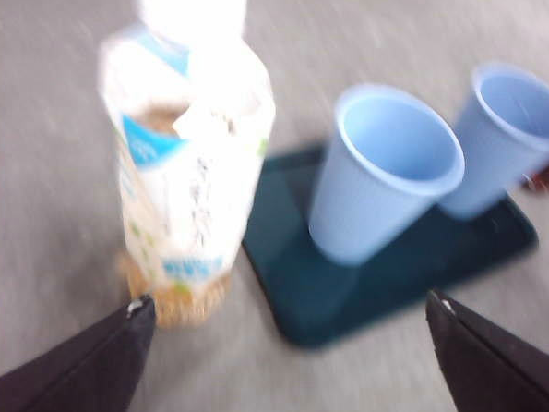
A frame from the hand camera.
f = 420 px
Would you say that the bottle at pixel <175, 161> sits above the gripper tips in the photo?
Yes

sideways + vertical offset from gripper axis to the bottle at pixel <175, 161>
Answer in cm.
Left by 4.3 centimetres; up by 3.3 centimetres

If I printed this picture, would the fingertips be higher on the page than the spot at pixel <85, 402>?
Yes

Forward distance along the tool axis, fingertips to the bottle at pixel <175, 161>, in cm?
4.1 centimetres

